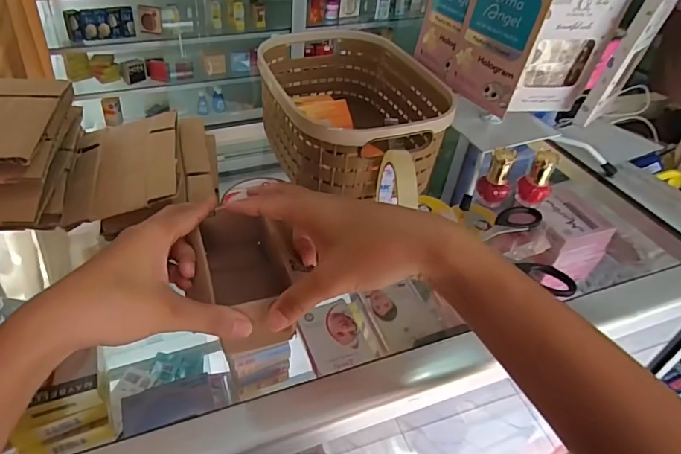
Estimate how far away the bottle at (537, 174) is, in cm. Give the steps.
Opposite edges: (545, 147), (530, 207)
True span ≈ 5.9 cm
Span in pixels = √((545 − 530)² + (207 − 147)²) = 62 px
Focal length ≈ 470 px
Depth = focal length × true span / span in pixels = 470 × 5.9 / 62 = 44.7 cm
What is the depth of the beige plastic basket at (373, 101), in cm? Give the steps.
Opposite edges: (262, 112), (455, 112)
True span ≈ 21.1 cm
Span in pixels = 455 − 262 = 193 px
Depth = focal length × true span / span in pixels = 470 × 21.1 / 193 = 51.4 cm
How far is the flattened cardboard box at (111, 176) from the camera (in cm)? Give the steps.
Opposite edges: (59, 225), (176, 114)
True span ≈ 15.0 cm
Span in pixels = √((176 − 59)² + (225 − 114)²) = 161 px
Depth = focal length × true span / span in pixels = 470 × 15.0 / 161 = 43.8 cm
